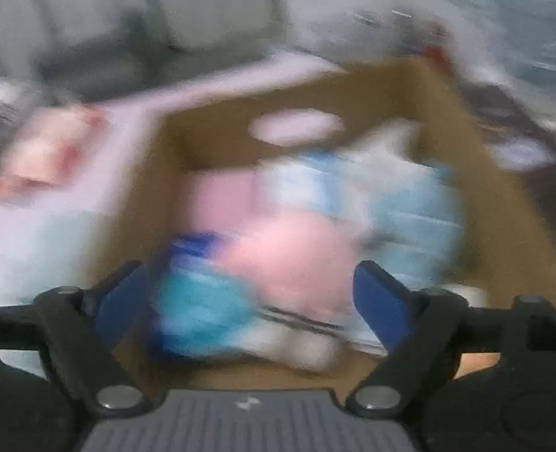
Q: depth of pixel (285, 232) relative to pixel (11, 335), how much more
[cm]
A: 23.4
Q: In terms of distance to the camera, which is greater: pixel (304, 183) or pixel (267, 339)?
A: pixel (304, 183)
Q: How much farther off is pixel (349, 4) than pixel (278, 77) (cm)?
A: 125.7
Q: Estimate the real-world distance between pixel (364, 286) and pixel (267, 339). [cm]
A: 18.0
